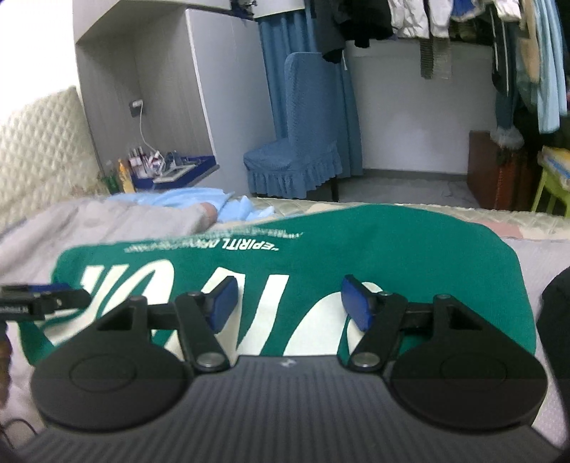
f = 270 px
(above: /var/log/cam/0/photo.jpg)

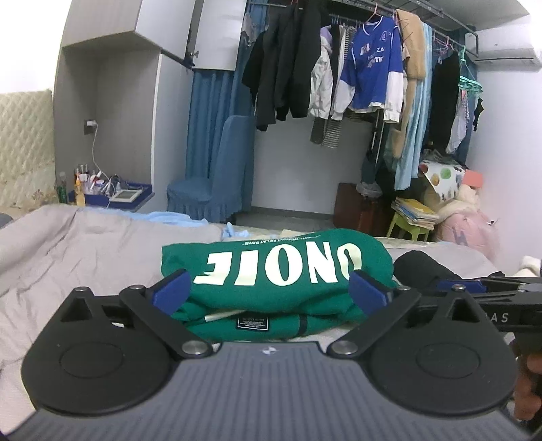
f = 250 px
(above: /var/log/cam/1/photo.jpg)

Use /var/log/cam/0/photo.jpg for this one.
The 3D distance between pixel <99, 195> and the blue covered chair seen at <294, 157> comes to 98.4 centimetres.
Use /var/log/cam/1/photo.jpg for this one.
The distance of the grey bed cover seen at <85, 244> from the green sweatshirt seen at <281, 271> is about 61.3 centimetres.
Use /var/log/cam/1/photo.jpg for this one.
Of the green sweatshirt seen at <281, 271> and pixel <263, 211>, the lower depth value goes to the green sweatshirt seen at <281, 271>.
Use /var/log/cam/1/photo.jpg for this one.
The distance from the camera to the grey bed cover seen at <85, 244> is 61.5 centimetres.
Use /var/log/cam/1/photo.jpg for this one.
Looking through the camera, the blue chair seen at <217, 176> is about 151.8 centimetres away.
